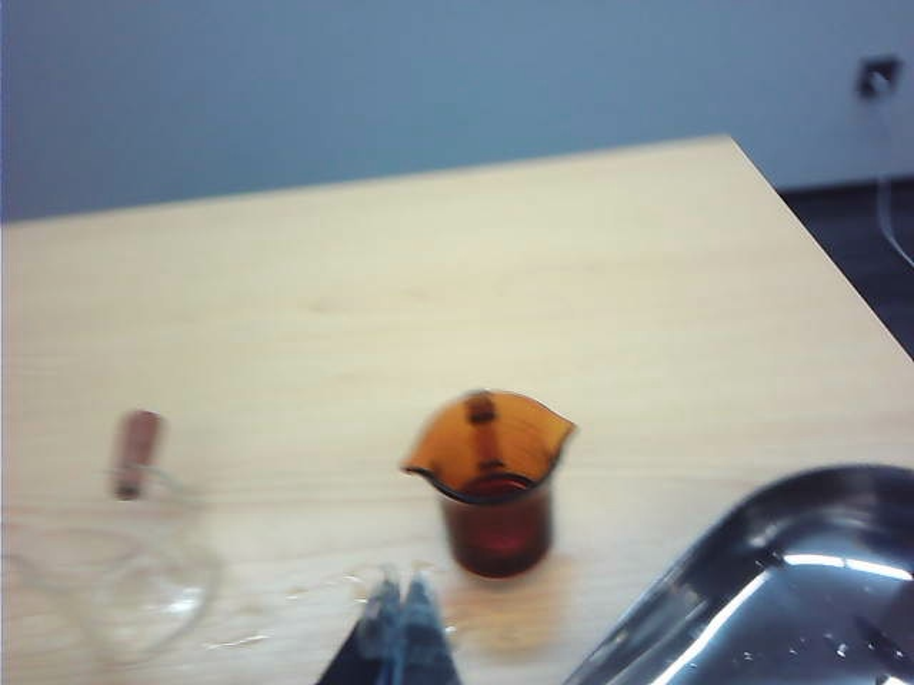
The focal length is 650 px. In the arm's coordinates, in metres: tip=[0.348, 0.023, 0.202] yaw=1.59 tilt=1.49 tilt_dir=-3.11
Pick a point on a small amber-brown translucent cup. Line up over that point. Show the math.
Small amber-brown translucent cup: pixel (490, 450)
Spot straight below the gripper: below the image
Gap right in the image ≈ 0.000 m
Gap up in the image ≈ 0.155 m
Image right, in the arm's axes = (cos(yaw), sin(yaw)) = (cos(1.59), sin(1.59)) = (-0.019, 1.000)
Image up, in the arm's axes = (-sin(yaw), cos(yaw)) = (-1.000, -0.019)
Move = gap right * image right + gap up * image up = 0.000 * (-0.019, 1.000) + 0.155 * (-1.000, -0.019) = (-0.155, -0.003) m
Goal = tip + move = (0.348, 0.023) + (-0.155, -0.003) = (0.193, 0.020) m
Distance to move = sqrt((-0.155)^2 + (-0.003)^2) = 0.155 m
Lined up before moving (within 0.02 m)? 0.155 >= 0.02, so no
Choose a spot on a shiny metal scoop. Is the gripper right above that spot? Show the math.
Shiny metal scoop: pixel (794, 591)
Spot straight below the gripper: below the image
Gap right in the image ≈ 0.111 m
Gap up in the image ≈ 0.088 m
Image right, in the arm's axes = (cos(yaw), sin(yaw)) = (cos(1.59), sin(1.59)) = (-0.019, 1.000)
Image up, in the arm's axes = (-sin(yaw), cos(yaw)) = (-1.000, -0.019)
Move = gap right * image right + gap up * image up = 0.111 * (-0.019, 1.000) + 0.088 * (-1.000, -0.019) = (-0.090, 0.109) m
Goal = tip + move = (0.348, 0.023) + (-0.090, 0.109) = (0.258, 0.132) m
Distance to move = sqrt((-0.090)^2 + 0.109^2) = 0.141 m
Lined up (within 0.02 m)? 0.141 >= 0.02, so no
